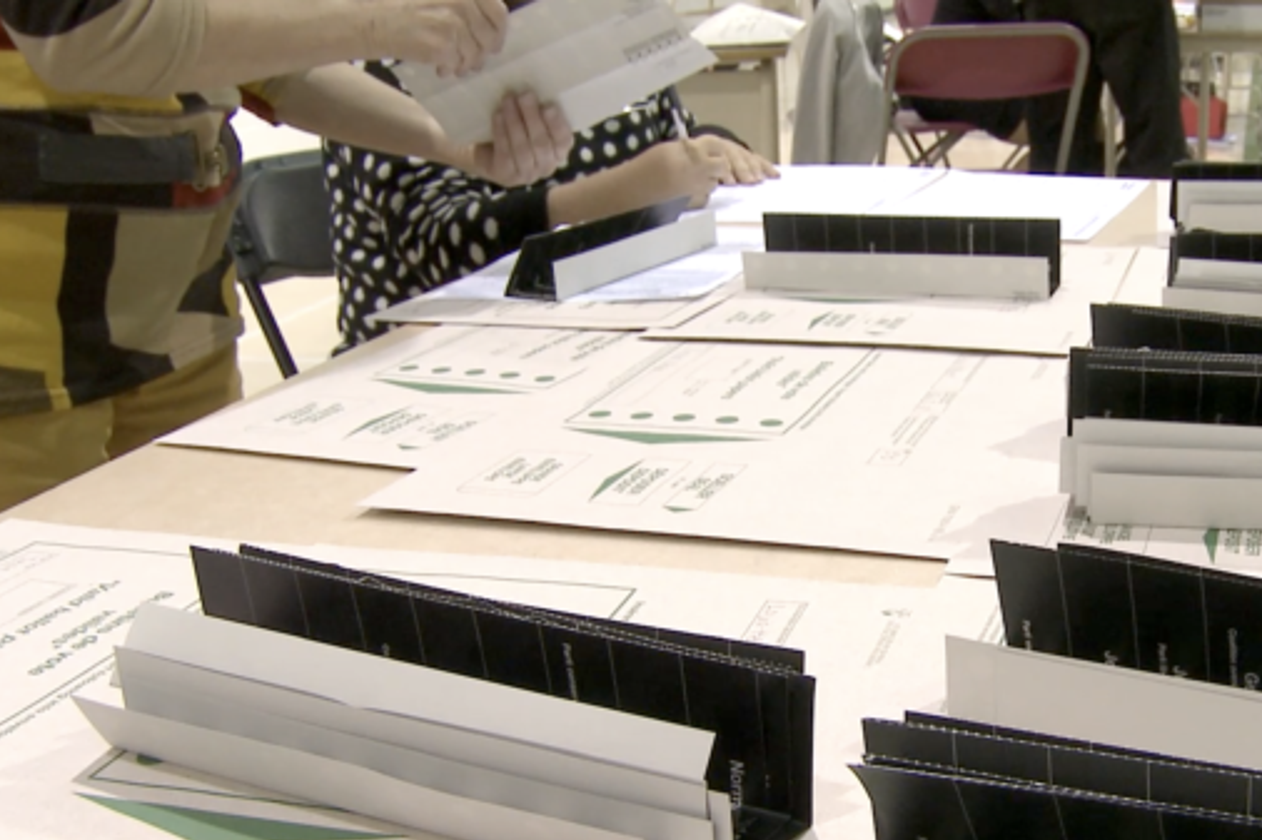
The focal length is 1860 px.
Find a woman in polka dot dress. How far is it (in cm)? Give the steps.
Pixel: (487, 218)
Opposite edges: (332, 248), (736, 143)
Apparent size = √((736 − 332)² + (248 − 143)²) = 417 px
True size ≈ 37.0 cm
Depth = focal length × true size / apparent size = 1860 × 37.0 / 417 = 165.0 cm
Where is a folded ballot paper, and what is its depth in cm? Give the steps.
Pixel: (477, 719)
Opposite edges: (118, 654), (806, 783)
Apparent size = √((806 − 118)² + (783 − 654)²) = 700 px
True size ≈ 23.8 cm
Depth = focal length × true size / apparent size = 1860 × 23.8 / 700 = 63.2 cm
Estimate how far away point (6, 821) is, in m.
0.655
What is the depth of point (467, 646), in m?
0.653
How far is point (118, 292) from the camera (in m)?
1.158
